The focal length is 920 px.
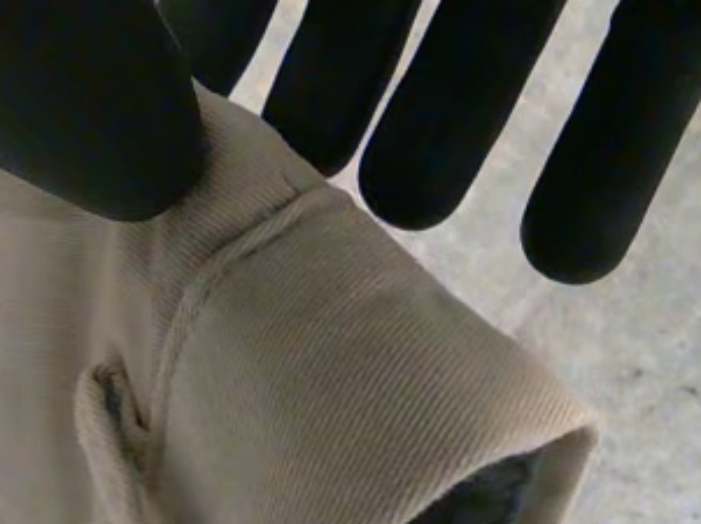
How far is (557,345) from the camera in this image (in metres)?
0.722

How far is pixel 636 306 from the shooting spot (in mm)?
693

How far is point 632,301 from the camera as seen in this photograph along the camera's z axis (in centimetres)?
69.5

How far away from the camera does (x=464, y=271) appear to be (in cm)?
75.9

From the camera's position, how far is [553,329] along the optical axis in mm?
722

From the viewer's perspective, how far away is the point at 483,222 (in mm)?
752

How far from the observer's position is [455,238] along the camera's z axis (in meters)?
0.764
